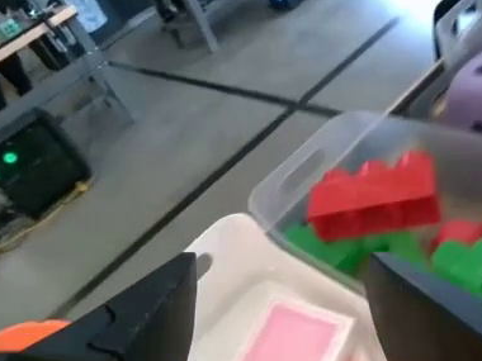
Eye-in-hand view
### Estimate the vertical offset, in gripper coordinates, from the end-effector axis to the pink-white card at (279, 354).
down by 139 mm

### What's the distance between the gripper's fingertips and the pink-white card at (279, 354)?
192 mm

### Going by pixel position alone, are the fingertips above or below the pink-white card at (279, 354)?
above

